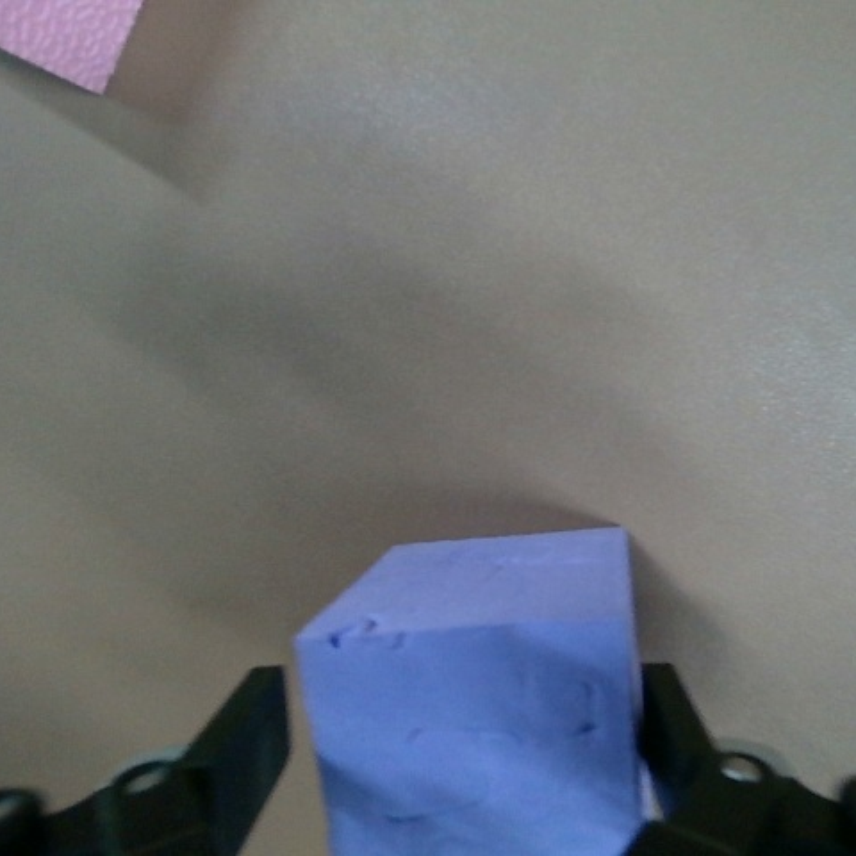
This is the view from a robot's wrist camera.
If the pale pink block at (72, 36) were moved halfway toward the light-blue block at (473, 687), would it then be left of the light-blue block at (473, 687) in the camera's view?
(A) yes (B) no
=> A
If the image were rotated 180 degrees, which side of the pale pink block at (72, 36) would the light-blue block at (473, 687) be on, left or right?
(A) left (B) right
=> A
